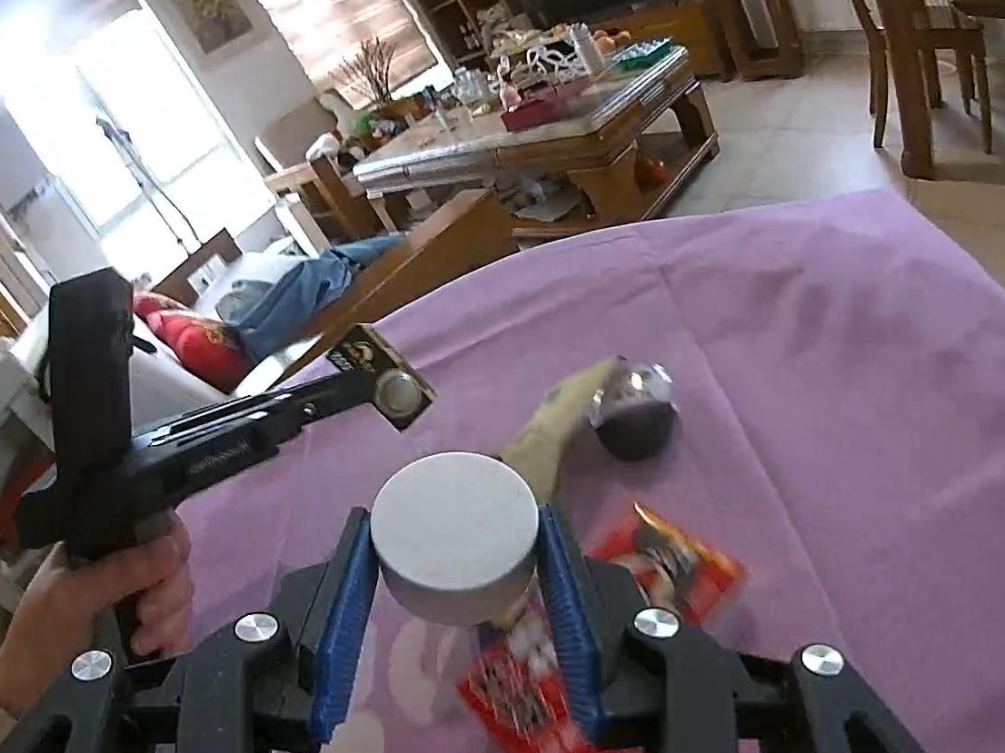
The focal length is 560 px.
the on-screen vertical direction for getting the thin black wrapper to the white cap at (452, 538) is down
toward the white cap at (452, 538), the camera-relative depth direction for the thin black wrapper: closer
